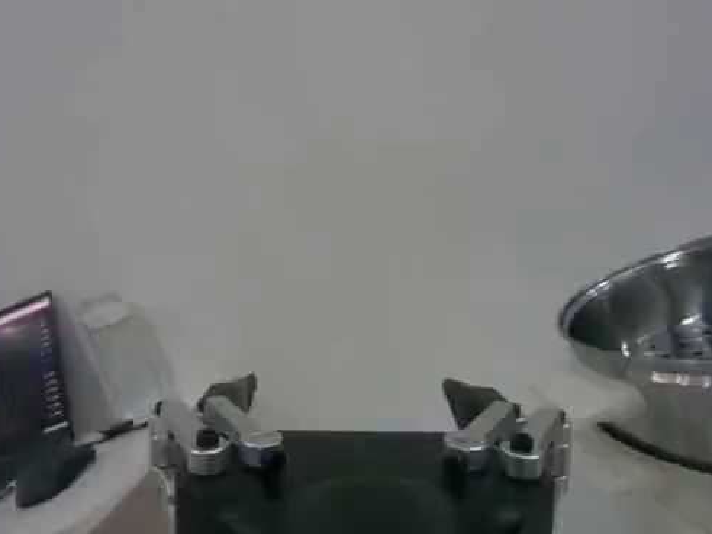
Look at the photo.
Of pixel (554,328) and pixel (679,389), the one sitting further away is pixel (554,328).
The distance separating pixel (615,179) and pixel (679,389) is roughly 45 cm.
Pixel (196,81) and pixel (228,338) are 41 cm apart.
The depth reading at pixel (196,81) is 73 cm.
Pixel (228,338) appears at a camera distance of 77 cm.
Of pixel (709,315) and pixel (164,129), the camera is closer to pixel (709,315).
